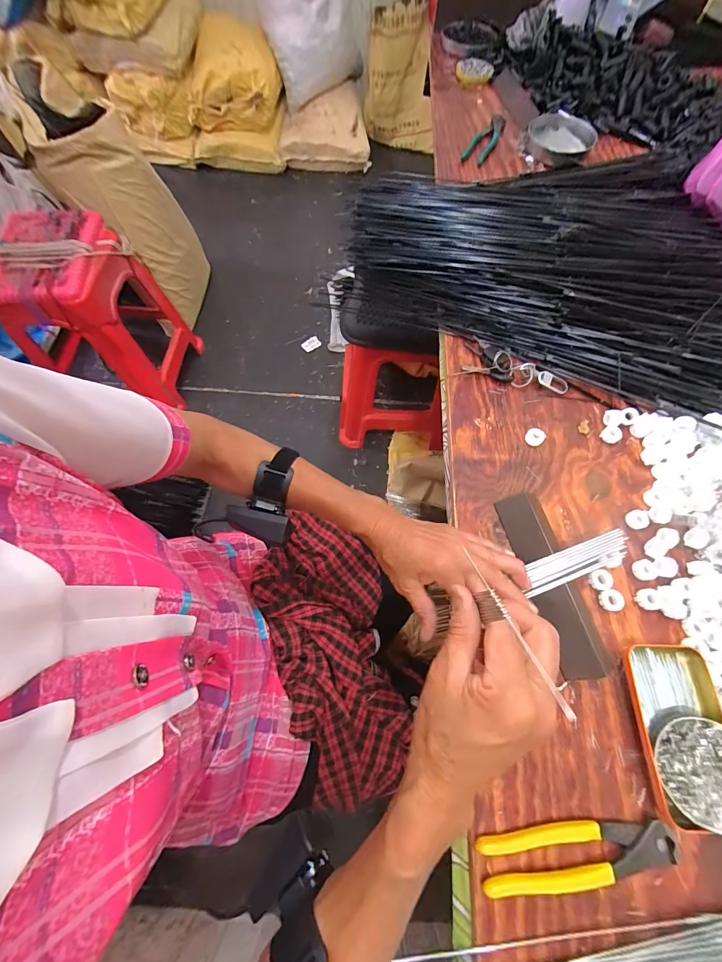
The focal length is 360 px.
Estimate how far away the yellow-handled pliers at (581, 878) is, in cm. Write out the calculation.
Edges: (482, 881), (676, 860)
Actual size parallel to the image plane ≈ 16.8 cm
Size in the image = √((676 - 482)² + (881 - 860)²) = 195 px
Distance from the camera = focal length · actual size / size in the image = 360 · 16.8 / 195 = 31.0 cm
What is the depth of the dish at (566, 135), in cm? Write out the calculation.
Edges: (530, 122), (593, 147)
Actual size parallel to the image plane ≈ 13.6 cm
Size in the image = √((593 - 530)² + (147 - 122)²) = 68 px
Distance from the camera = focal length · actual size / size in the image = 360 · 13.6 / 68 = 72.0 cm
